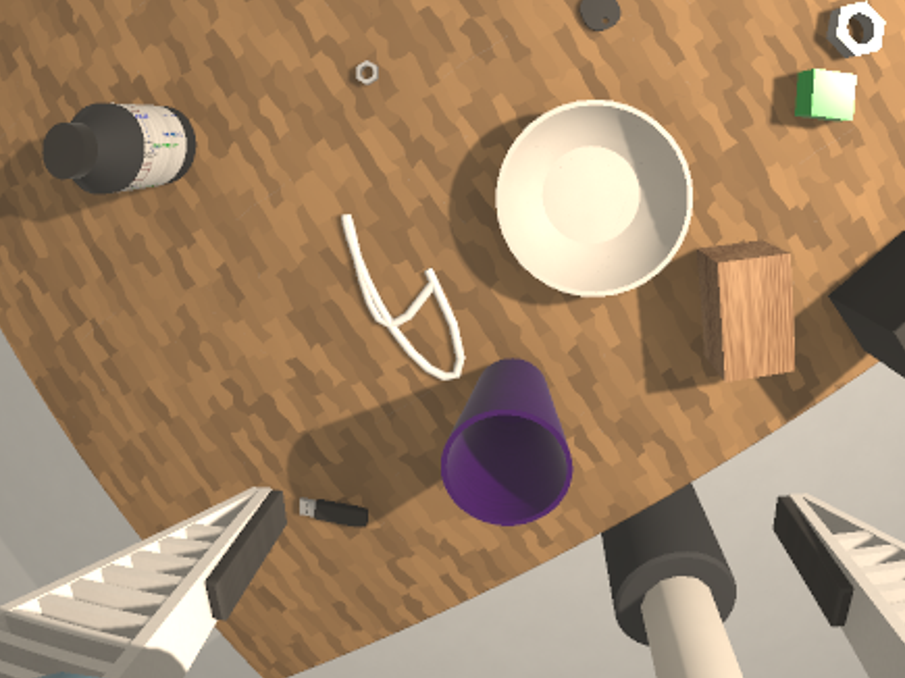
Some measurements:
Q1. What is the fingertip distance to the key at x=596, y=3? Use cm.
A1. 36.1 centimeters away.

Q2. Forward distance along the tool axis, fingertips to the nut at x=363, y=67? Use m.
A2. Estimated 0.325 meters.

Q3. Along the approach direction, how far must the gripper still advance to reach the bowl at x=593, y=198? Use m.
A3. 0.327 meters from the fingertips.

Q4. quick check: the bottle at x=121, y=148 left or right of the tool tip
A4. left

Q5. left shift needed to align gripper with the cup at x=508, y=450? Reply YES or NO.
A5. YES

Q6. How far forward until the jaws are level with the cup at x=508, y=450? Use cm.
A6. About 29.4 centimeters.

